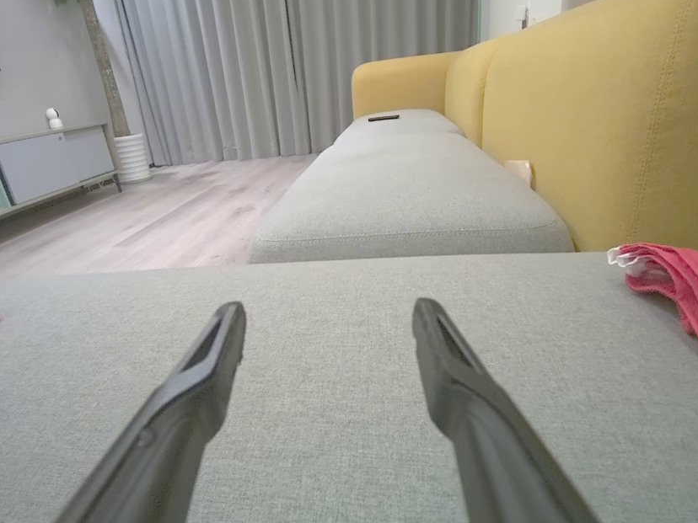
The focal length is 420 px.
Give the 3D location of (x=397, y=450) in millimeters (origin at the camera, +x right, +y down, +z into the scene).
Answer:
(27, 104, 225)

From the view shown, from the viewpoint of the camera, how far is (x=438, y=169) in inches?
37.59

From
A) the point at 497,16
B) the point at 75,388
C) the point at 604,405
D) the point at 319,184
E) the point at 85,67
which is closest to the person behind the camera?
the point at 604,405

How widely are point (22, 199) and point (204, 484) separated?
2673mm

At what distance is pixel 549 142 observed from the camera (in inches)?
34.34

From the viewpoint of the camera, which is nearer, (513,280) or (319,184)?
(513,280)

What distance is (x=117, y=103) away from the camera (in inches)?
129.15

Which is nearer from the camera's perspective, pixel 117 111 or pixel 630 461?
pixel 630 461

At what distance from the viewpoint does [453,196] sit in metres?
0.76

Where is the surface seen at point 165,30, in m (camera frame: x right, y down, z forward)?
(-1.652, -2.083, 3.696)

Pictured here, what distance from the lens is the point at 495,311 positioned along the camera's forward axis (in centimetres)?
34.7

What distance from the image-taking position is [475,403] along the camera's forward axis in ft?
0.25

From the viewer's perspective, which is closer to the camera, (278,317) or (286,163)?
(278,317)

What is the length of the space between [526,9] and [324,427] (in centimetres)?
245.0

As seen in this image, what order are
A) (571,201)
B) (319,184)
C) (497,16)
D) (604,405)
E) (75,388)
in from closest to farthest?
(604,405), (75,388), (571,201), (319,184), (497,16)

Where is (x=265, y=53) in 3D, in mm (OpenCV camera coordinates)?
(-737, -1838, 3693)

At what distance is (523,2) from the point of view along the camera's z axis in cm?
215.7

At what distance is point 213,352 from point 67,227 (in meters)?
2.70

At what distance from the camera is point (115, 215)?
242.6 centimetres

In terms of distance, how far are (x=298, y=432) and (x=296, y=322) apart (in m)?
0.12

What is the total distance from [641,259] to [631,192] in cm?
31.3

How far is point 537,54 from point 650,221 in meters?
0.56

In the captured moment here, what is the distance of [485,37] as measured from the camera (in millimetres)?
3127
